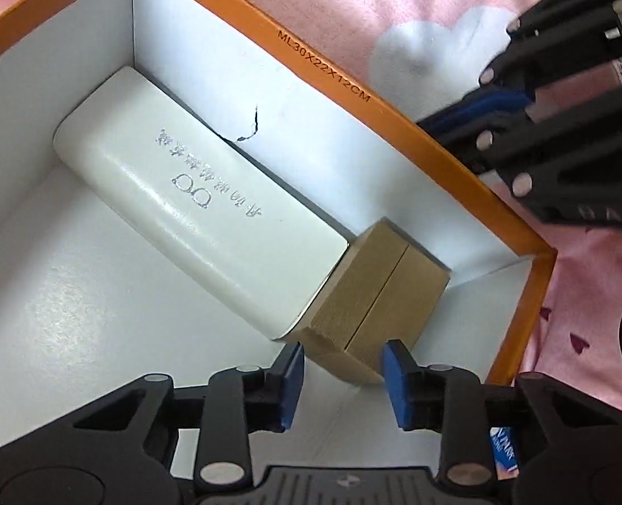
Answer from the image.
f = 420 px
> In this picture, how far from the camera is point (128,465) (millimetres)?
58
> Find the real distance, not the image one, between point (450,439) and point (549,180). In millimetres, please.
78
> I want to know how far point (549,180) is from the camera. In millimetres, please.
105
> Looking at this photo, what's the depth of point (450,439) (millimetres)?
69
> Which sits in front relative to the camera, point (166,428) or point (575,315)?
point (166,428)
